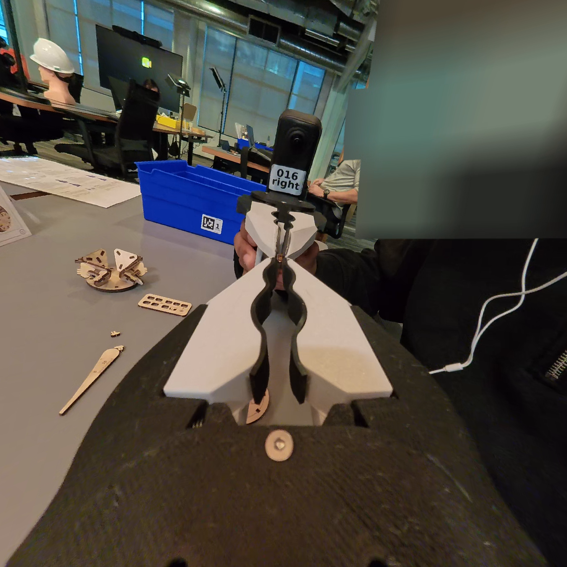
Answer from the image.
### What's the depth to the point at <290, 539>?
Roughly 3.9 centimetres

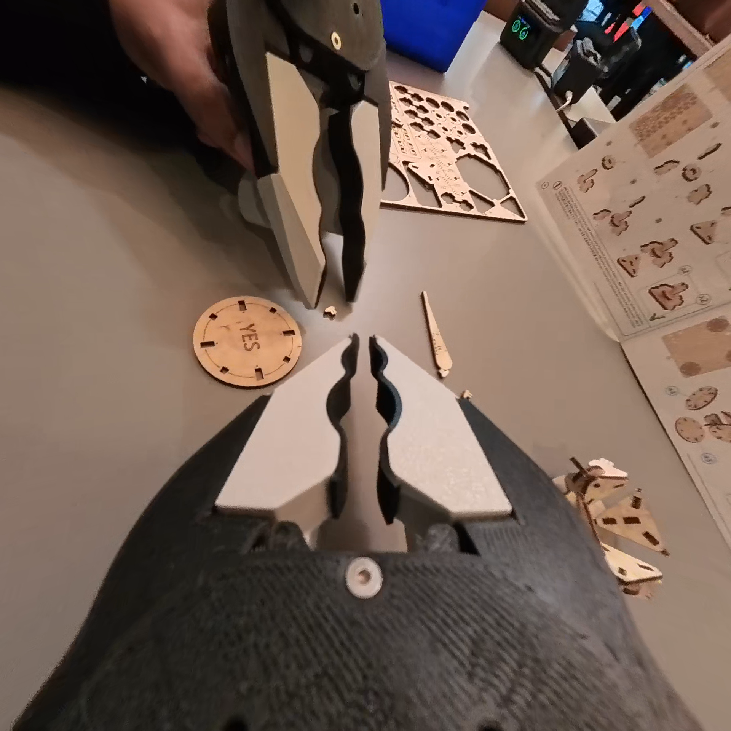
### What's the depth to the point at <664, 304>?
Roughly 25.2 centimetres

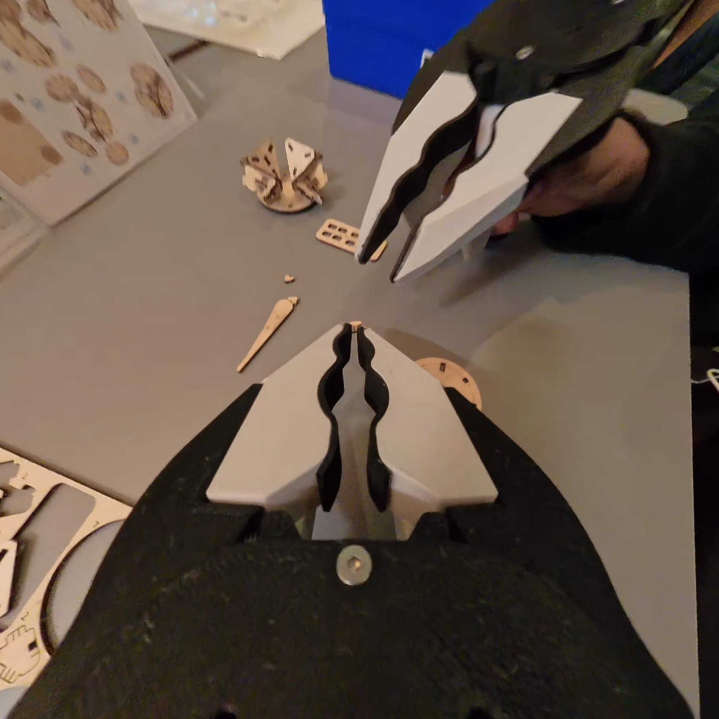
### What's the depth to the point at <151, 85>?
Roughly 26.8 centimetres

